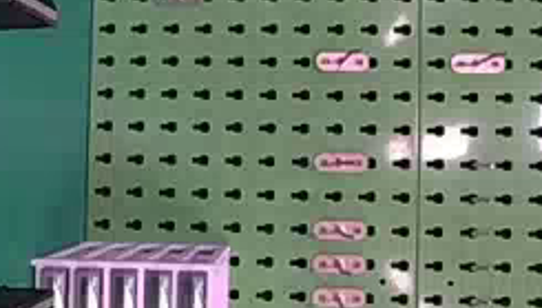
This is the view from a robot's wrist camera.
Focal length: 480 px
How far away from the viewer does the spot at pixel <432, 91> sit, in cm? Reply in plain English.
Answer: About 70.4cm from the camera.
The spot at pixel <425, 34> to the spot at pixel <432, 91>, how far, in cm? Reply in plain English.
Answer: Roughly 8.6cm.
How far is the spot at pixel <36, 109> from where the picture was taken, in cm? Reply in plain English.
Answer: Around 56.7cm.
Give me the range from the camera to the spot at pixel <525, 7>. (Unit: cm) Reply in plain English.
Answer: The depth is 70.4cm.
